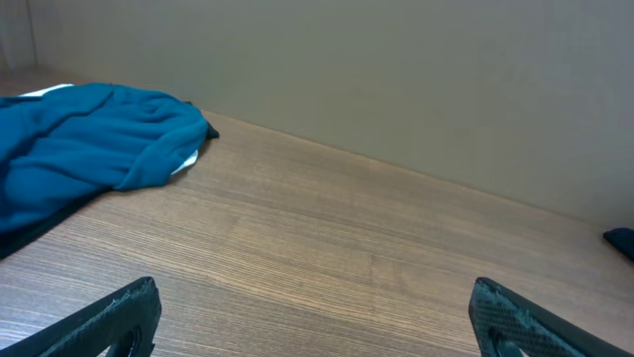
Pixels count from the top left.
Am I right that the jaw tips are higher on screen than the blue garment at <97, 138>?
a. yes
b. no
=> b.
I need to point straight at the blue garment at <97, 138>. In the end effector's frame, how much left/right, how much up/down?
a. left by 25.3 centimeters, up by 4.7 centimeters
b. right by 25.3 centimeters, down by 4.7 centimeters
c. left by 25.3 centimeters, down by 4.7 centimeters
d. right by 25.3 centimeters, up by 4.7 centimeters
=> c.
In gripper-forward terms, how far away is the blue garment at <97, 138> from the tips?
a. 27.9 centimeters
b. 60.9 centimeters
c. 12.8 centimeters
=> a.
